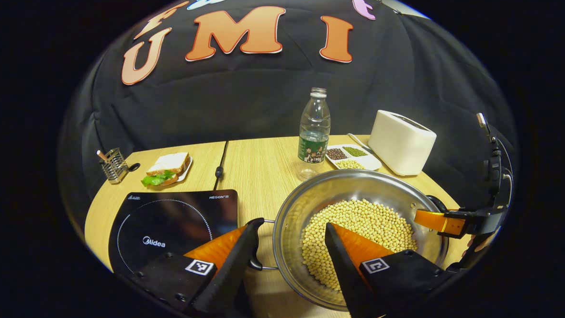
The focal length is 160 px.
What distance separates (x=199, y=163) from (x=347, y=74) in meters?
0.637

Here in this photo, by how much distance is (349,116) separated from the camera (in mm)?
585

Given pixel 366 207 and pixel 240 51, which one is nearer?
pixel 366 207

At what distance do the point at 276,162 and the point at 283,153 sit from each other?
0.180ft

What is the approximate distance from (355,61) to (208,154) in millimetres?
686

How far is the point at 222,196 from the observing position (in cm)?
22.8

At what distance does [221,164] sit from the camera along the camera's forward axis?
1.267 ft

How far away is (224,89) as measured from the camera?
1.494ft

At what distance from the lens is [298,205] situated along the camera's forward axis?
0.200m

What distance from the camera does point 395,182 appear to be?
0.717 ft

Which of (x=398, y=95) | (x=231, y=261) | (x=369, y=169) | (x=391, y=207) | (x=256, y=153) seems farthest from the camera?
(x=398, y=95)

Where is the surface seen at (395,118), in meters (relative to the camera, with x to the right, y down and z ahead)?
(0.312, -0.130, 0.324)

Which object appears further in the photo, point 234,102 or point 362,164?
point 234,102

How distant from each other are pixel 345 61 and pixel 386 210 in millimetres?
590

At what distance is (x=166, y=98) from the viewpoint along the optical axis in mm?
419

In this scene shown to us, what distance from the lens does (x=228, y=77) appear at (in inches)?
17.01

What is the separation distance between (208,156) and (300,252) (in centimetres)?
39.1

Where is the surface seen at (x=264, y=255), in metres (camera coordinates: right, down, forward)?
(-0.027, 0.158, 0.180)

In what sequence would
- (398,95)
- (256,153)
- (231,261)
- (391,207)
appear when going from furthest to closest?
(398,95), (256,153), (391,207), (231,261)

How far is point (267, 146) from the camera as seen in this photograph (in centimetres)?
49.4

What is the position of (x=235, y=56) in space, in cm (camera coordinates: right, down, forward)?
(-16.0, -39.5, 39.2)

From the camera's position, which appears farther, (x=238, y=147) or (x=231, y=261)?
(x=238, y=147)

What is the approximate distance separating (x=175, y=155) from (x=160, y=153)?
0.581 feet
